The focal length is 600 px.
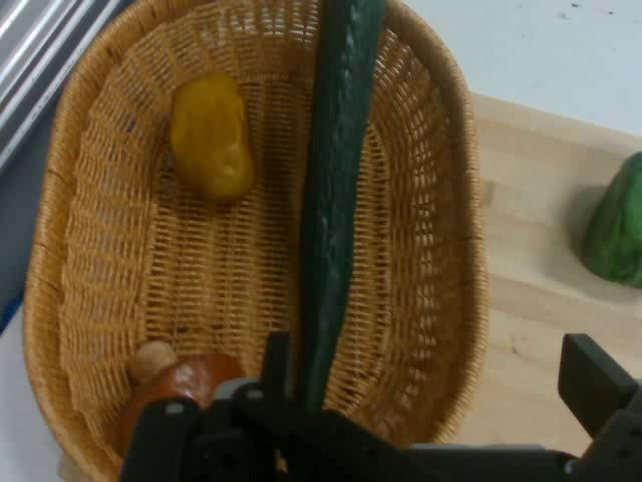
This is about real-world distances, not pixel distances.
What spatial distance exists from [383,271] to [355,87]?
0.13 m

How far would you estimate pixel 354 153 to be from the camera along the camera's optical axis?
14.25 inches

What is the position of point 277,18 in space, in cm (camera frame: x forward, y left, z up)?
(44.6, 3.2, 16.2)

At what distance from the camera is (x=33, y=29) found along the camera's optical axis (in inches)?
18.39

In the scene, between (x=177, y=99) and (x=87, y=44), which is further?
(x=87, y=44)

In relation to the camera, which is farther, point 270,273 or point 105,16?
point 105,16

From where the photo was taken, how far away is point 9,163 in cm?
45.7

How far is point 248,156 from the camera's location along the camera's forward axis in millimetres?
403

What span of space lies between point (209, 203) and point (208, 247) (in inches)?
1.31

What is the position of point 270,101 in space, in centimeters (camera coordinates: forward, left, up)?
(46.2, 3.9, 10.5)

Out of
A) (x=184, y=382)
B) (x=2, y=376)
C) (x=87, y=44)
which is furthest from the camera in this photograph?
(x=87, y=44)

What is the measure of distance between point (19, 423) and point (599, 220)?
41.0 cm

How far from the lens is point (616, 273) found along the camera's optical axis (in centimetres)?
41.7

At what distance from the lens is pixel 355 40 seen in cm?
34.5

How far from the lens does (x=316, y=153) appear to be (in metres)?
0.36

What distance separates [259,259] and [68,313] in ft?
0.41

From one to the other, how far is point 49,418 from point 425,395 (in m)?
0.21

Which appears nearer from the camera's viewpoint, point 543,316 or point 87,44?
point 543,316

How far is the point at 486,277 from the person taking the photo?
0.35 m

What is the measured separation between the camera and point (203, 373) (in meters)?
0.36

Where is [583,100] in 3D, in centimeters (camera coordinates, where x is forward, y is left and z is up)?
(48.5, -20.7, 11.1)

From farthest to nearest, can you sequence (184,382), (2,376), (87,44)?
(87,44)
(2,376)
(184,382)

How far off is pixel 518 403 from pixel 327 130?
0.728 ft
